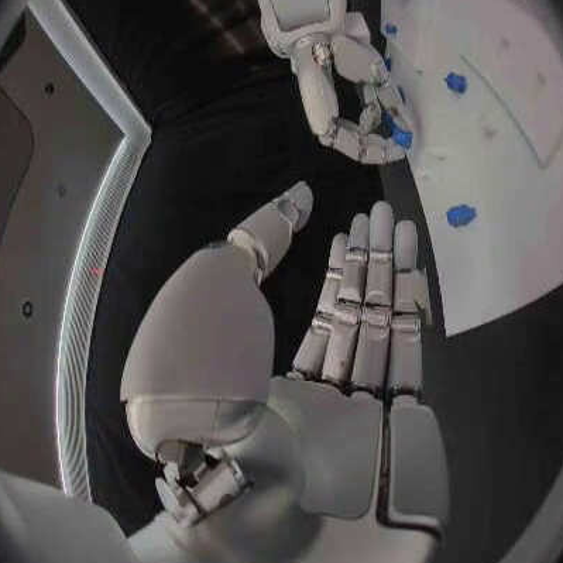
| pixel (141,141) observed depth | 160 centimeters |
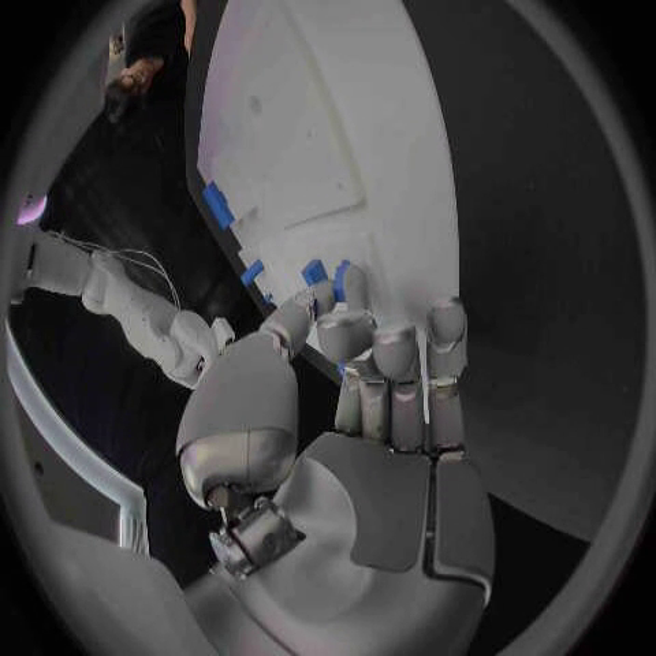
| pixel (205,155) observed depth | 21 centimeters |
